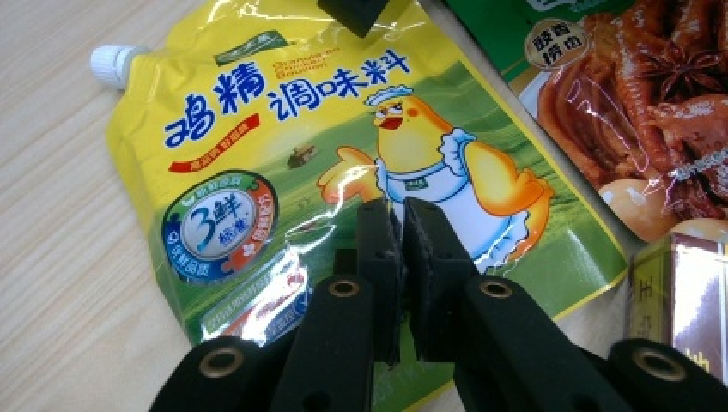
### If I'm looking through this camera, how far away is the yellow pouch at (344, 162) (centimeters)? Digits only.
12.6

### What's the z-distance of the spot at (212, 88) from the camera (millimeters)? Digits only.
151

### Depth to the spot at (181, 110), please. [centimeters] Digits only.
15.1

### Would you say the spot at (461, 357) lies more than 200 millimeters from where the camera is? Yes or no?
no

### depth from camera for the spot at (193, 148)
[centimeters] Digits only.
14.2

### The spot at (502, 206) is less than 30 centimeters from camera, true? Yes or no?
yes

